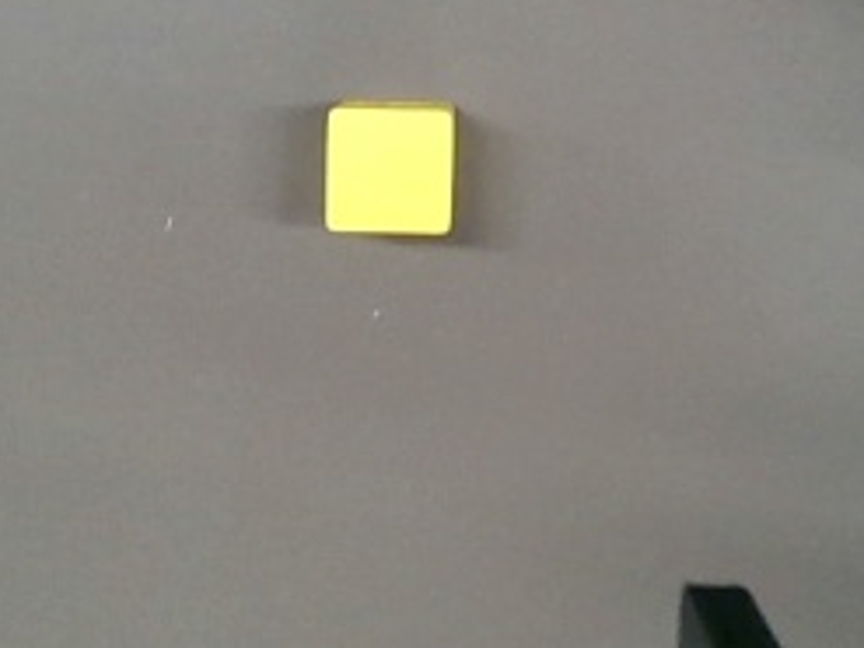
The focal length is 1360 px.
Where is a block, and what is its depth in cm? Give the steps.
Location: (390, 173)
Edges: (391, 103), (391, 232)
Size in pixels = 232 - 103 = 129 px
Real size ≈ 5.1 cm
Distance = focal length · real size / size in pixels = 1360 · 5.1 / 129 = 53.8 cm
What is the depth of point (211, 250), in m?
0.591
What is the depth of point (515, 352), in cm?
58.6
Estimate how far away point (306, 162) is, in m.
0.585
